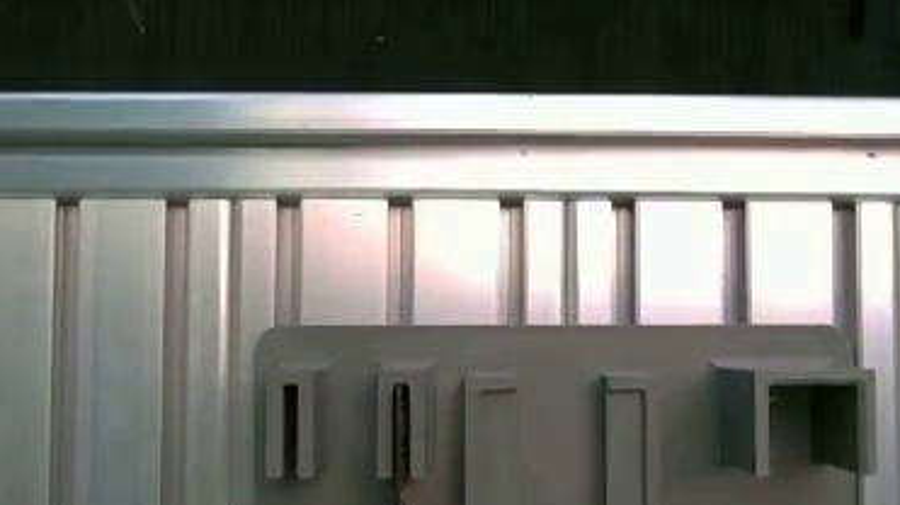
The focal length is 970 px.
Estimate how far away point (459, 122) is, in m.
0.34
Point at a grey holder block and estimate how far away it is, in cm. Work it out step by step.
Pixel: (811, 416)
Endpoints: (719, 420), (874, 420)
Span in pixels = 874 - 719 = 155 px
Physical span: about 4.9 cm
Depth = focal length * physical span / span in pixels = 970 * 4.9 / 155 = 30.7 cm
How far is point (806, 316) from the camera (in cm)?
34.2
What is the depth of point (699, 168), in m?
0.34
